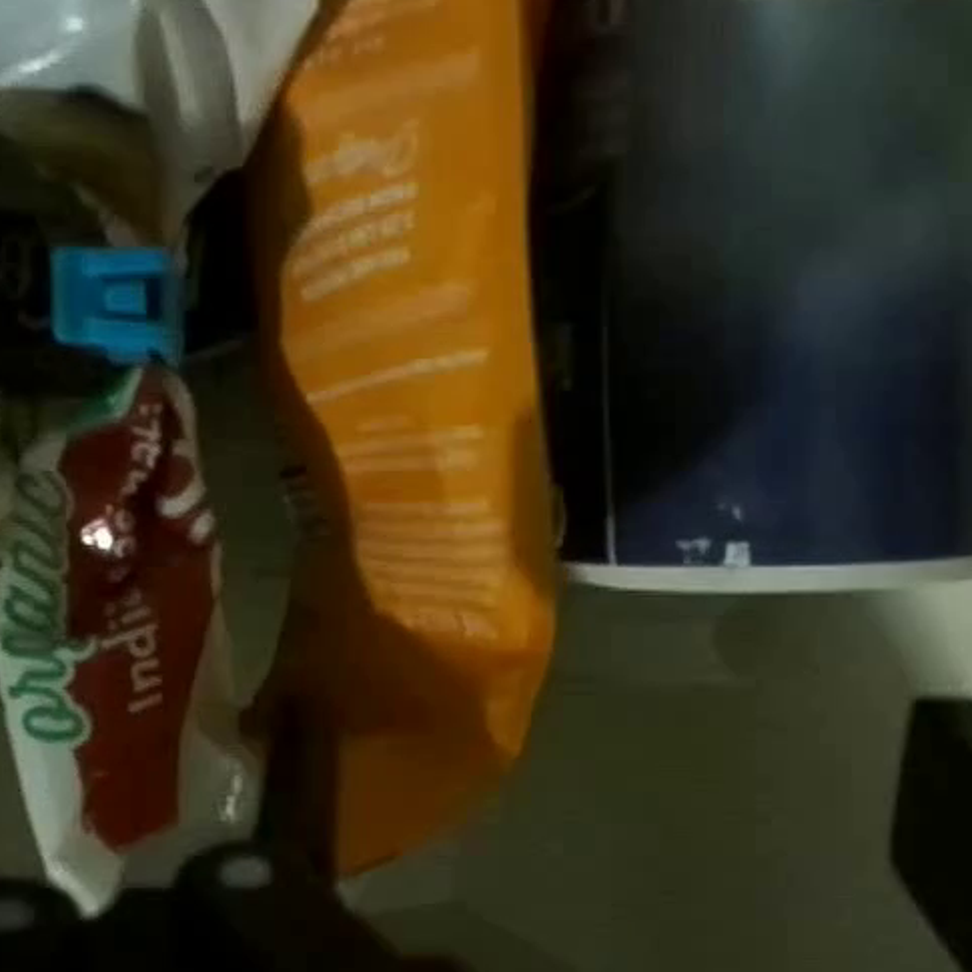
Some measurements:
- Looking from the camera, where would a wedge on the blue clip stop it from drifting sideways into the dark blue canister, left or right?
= right
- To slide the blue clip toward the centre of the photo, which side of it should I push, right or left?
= left
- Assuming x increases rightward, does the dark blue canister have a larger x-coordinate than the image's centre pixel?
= yes
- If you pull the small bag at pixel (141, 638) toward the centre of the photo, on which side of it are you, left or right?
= right
